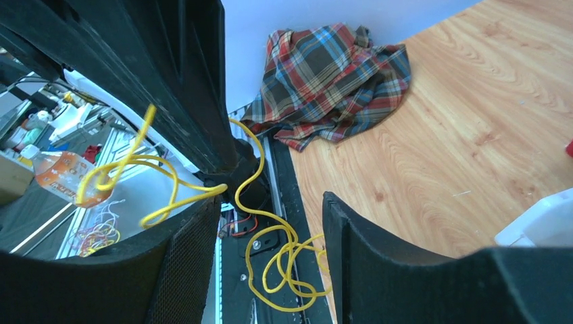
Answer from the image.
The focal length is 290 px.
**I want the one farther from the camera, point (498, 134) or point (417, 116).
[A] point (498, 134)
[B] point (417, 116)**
[B] point (417, 116)

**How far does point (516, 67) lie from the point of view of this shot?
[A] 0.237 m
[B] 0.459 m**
[B] 0.459 m

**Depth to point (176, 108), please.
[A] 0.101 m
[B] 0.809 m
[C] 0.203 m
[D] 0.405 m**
[A] 0.101 m

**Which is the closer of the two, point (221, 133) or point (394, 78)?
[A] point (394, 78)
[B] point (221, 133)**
[B] point (221, 133)

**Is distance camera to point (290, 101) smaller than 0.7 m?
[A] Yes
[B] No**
[A] Yes

